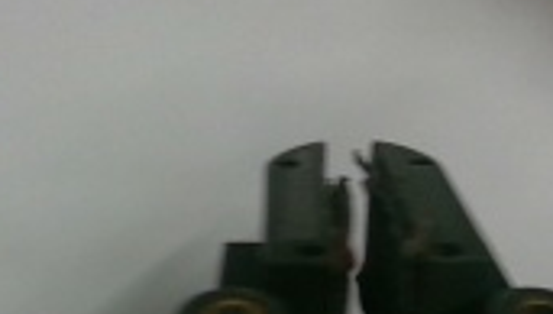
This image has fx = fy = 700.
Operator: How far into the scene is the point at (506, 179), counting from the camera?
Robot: Maybe 158 mm.
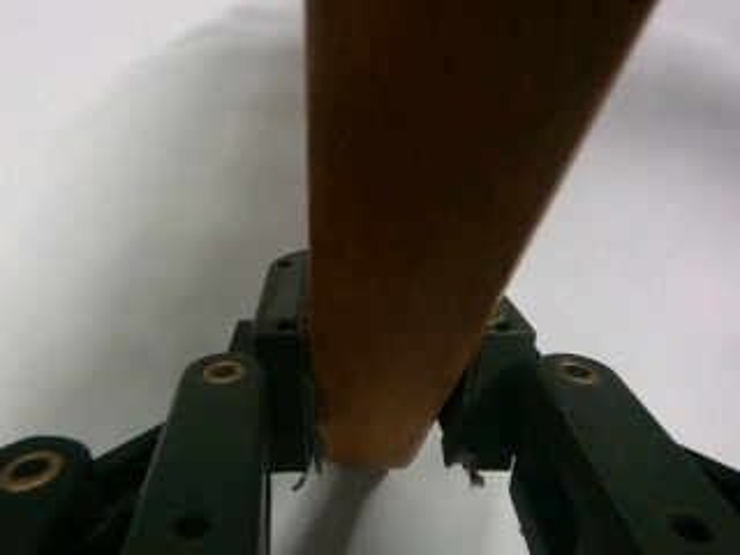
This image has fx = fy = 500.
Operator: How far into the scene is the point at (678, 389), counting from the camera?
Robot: Maybe 138 mm.
